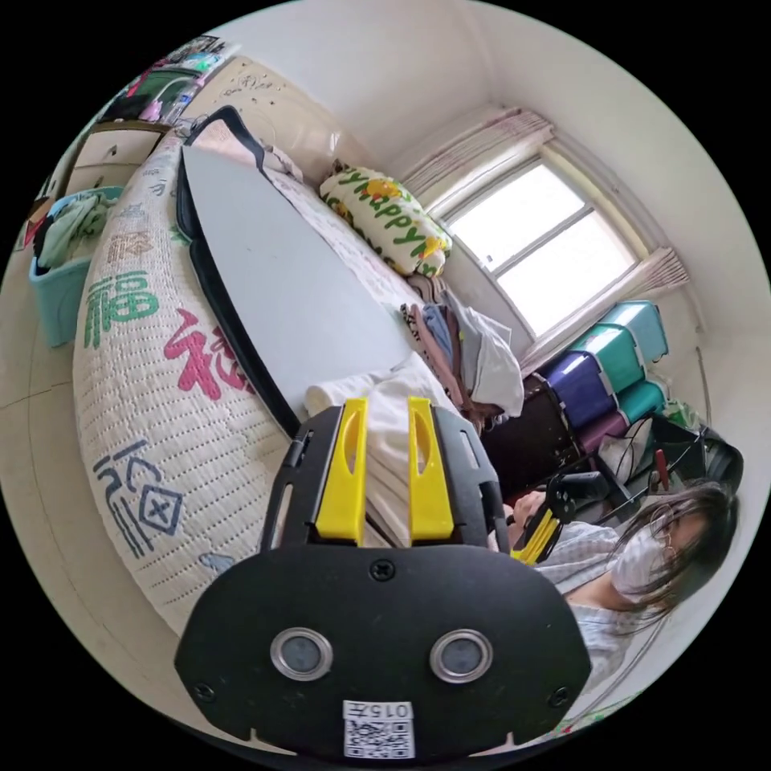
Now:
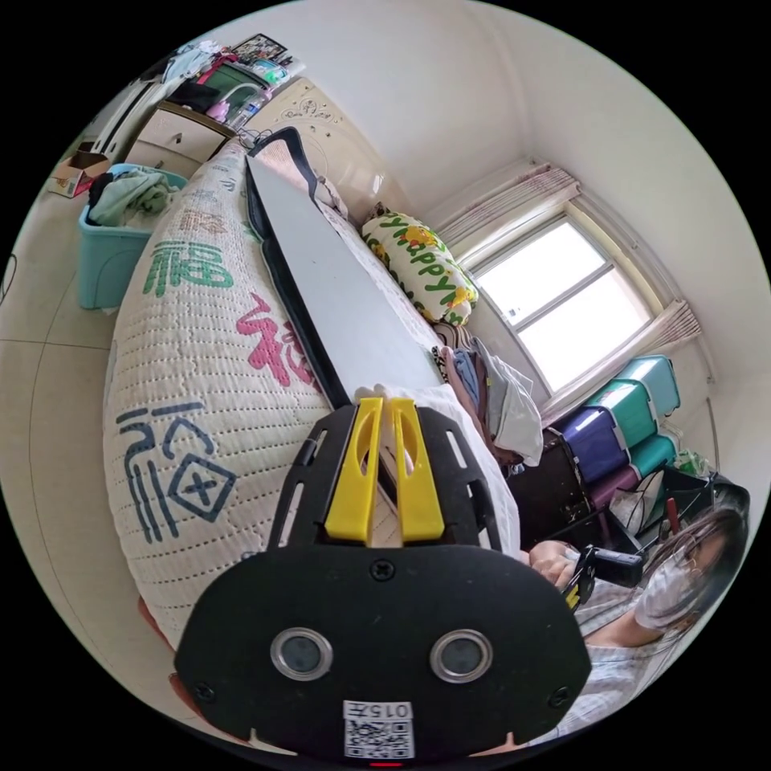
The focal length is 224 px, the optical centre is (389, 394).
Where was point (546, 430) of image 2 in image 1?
[530, 377]
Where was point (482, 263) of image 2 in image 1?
[453, 209]
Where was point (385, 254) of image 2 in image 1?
[348, 212]
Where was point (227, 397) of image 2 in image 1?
[164, 427]
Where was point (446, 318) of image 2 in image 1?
[419, 270]
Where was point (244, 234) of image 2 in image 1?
[172, 241]
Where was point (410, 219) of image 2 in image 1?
[371, 172]
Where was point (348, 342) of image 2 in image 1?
[284, 330]
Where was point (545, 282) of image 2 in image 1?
[522, 225]
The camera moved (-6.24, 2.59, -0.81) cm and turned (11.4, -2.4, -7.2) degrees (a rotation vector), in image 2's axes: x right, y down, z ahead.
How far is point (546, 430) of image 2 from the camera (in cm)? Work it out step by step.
In image 1: (530, 377)
Lens distortion: too large to triangulate
Depth ≈ 138.1 cm
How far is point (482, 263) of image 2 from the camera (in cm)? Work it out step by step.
In image 1: (453, 209)
Lens distortion: too large to triangulate
Depth ≈ 209.3 cm
